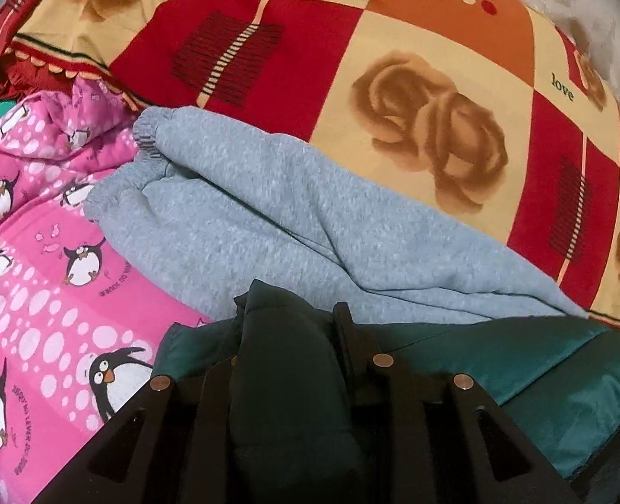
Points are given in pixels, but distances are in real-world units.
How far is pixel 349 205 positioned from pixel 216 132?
0.140 m

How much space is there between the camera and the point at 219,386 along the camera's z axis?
0.240 ft

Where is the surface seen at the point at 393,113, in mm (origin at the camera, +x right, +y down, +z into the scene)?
(94, -155, 259)

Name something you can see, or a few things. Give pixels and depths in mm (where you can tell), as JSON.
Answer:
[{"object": "dark green padded jacket", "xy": [549, 381]}, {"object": "grey sweatshirt", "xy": [269, 226], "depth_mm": 221}, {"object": "pink penguin-print blanket", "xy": [44, 295]}]

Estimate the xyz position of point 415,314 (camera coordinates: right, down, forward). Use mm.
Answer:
(91, 53, 211)

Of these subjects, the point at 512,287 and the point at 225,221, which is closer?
the point at 225,221

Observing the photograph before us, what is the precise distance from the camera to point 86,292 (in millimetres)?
134

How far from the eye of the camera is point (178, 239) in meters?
0.170

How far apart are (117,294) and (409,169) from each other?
292mm

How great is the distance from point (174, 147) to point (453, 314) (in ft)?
0.998

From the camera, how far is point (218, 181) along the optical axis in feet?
0.692

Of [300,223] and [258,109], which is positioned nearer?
[300,223]

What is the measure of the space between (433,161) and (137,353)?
0.315m

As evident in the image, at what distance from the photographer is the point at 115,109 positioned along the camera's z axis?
0.213 m

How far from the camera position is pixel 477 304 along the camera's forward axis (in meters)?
0.232

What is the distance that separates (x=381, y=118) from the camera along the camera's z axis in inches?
10.29

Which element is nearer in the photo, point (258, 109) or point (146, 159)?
point (146, 159)

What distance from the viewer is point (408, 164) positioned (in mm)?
265
